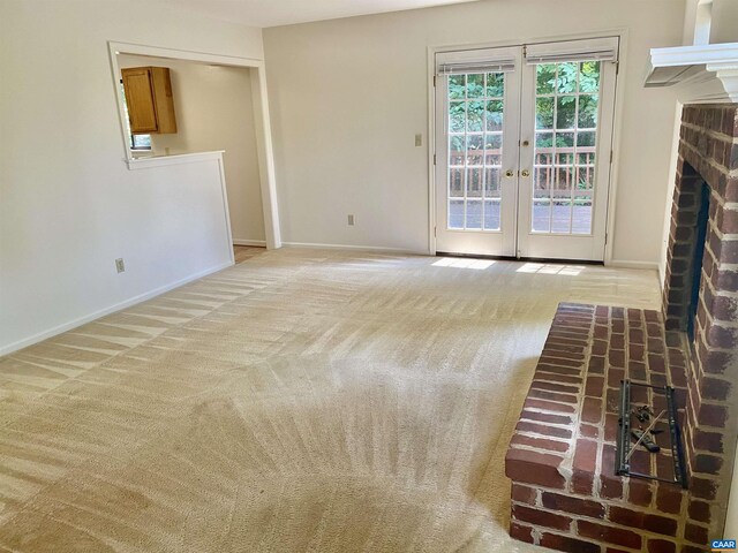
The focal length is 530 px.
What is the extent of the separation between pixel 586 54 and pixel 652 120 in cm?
79

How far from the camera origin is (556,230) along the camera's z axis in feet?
16.5

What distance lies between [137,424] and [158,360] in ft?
2.53

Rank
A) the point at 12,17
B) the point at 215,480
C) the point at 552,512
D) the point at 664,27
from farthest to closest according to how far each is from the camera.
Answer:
the point at 664,27, the point at 12,17, the point at 215,480, the point at 552,512

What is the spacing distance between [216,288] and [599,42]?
3.92 m

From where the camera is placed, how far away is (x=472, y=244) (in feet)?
17.7

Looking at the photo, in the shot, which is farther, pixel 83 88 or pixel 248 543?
pixel 83 88

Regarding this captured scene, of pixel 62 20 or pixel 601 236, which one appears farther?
pixel 601 236

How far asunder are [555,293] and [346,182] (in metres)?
2.60

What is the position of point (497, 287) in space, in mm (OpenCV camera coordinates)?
(1078, 92, 4430)

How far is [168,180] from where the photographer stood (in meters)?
4.68

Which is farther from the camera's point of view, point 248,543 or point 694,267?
point 694,267

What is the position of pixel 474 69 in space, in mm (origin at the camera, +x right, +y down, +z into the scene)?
(980, -1923, 4910)

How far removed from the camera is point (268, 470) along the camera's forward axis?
84.7 inches

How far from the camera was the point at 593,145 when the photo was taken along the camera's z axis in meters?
4.70

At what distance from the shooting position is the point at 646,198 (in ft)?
15.3

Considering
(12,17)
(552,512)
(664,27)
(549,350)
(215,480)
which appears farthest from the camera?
(664,27)

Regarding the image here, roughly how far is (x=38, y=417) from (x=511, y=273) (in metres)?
3.73

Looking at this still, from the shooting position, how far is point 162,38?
4.45 meters

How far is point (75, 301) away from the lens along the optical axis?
13.0ft

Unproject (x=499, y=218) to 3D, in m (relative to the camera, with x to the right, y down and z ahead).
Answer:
(1.29, -0.57, 5.20)

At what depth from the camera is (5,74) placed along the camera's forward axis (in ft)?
11.0

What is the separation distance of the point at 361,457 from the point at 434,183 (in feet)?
11.9
